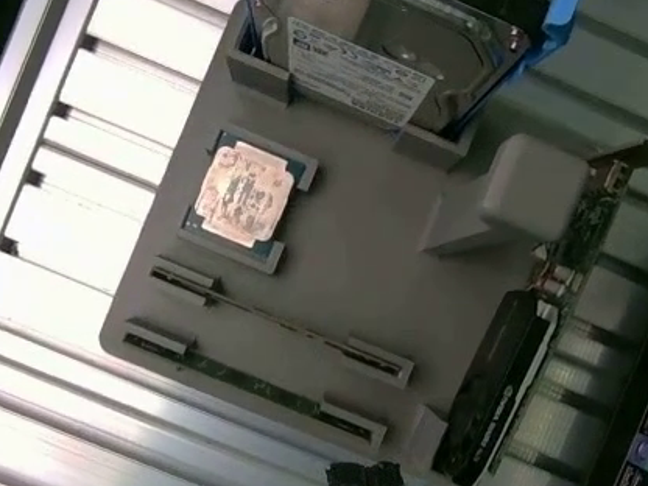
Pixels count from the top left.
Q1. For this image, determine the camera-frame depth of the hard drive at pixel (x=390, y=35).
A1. approximately 223mm

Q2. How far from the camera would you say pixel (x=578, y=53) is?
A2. approximately 355mm

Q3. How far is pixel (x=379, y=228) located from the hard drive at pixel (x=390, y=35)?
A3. approximately 129mm

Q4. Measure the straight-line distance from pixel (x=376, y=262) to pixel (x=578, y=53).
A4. approximately 166mm

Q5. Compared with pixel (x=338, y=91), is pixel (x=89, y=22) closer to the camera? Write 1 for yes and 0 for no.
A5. 0

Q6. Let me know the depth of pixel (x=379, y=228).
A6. approximately 334mm

